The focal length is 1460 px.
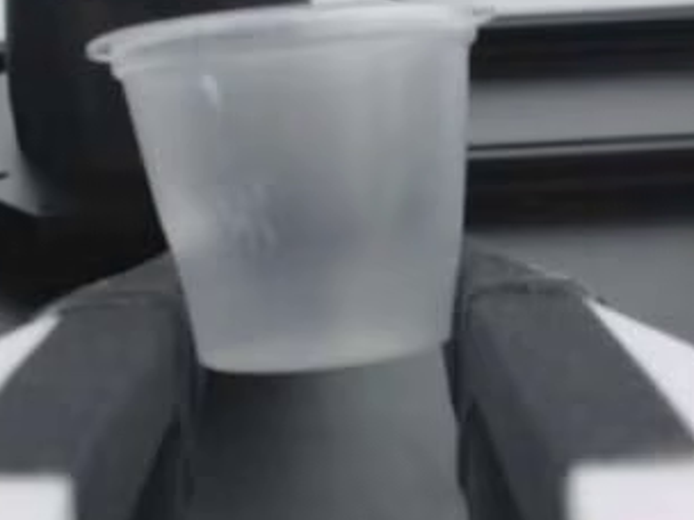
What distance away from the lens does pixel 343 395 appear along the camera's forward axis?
1.478ft

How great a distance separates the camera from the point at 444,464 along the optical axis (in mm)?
415

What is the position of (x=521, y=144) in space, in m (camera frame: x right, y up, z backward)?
(0.070, 0.046, -0.584)

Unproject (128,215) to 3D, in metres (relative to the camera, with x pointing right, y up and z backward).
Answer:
(-0.079, 0.016, -0.528)

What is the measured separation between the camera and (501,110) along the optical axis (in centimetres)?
66.2

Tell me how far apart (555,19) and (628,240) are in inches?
9.22

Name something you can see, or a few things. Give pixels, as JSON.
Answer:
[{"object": "cup", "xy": [291, 190]}]

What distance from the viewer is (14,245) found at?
21.71 inches

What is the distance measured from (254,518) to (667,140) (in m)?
0.267

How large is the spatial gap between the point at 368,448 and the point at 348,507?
0.098 ft

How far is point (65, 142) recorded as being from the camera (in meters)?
0.555

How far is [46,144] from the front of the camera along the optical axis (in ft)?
1.846

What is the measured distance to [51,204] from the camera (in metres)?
0.538

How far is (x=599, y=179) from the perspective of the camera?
1.890ft
